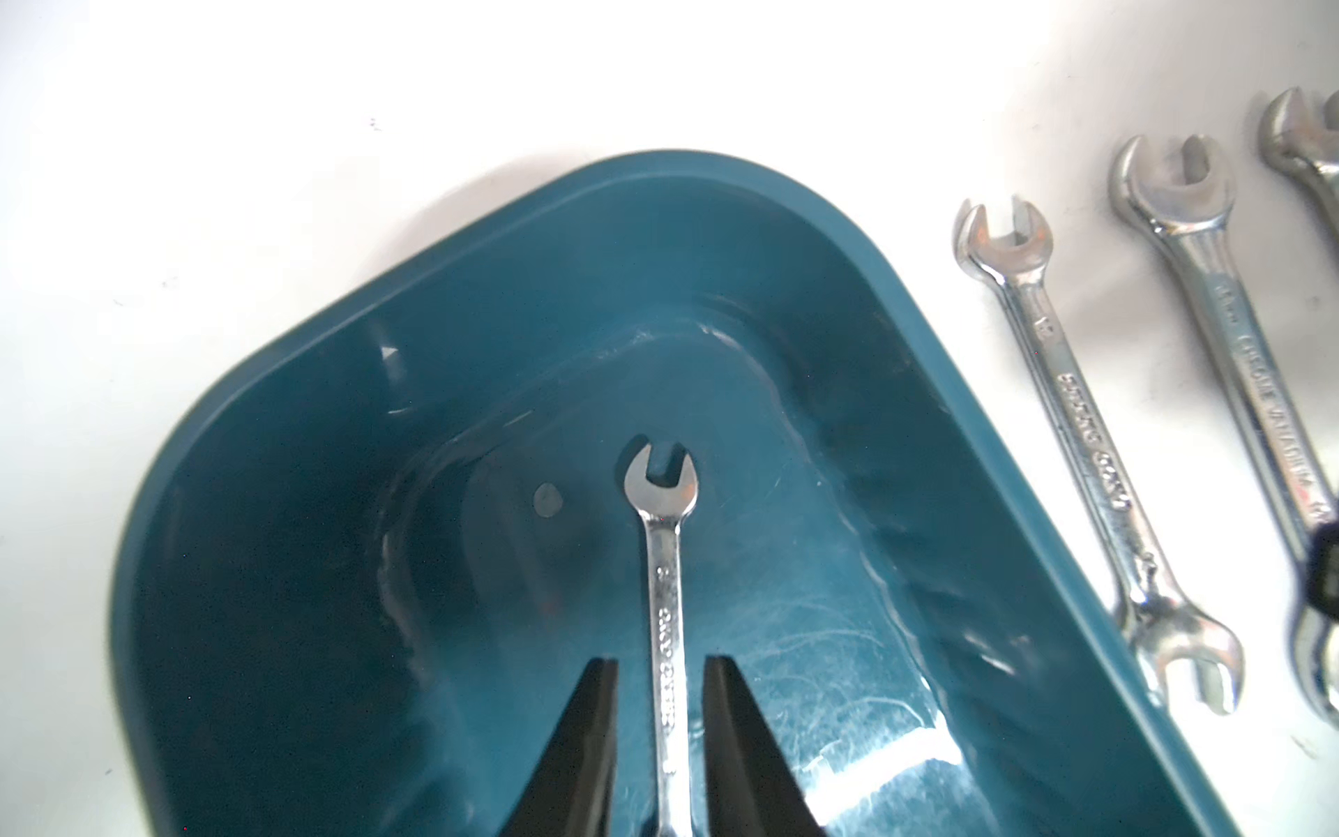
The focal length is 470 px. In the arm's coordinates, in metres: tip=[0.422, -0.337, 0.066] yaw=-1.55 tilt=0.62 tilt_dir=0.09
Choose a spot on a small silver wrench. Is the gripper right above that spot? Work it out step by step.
Small silver wrench: pixel (662, 566)
Where the gripper would land: (671, 617)
Gap right in the image ≈ -0.003 m
Gap up in the image ≈ 0.013 m
Image right, in the arm's axes = (cos(yaw), sin(yaw)) = (cos(-1.55), sin(-1.55)) = (0.021, -1.000)
Image up, in the arm's axes = (-sin(yaw), cos(yaw)) = (1.000, 0.021)
Move = gap right × image right + gap up × image up = -0.003 × (0.021, -1.000) + 0.013 × (1.000, 0.021) = (0.013, 0.003) m
Goal = tip + move = (0.422, -0.337) + (0.013, 0.003) = (0.435, -0.334) m
Length of the move = √(0.013² + 0.003²) = 0.013 m
Lined up (within 0.02 m)? 0.013 < 0.02, so yes
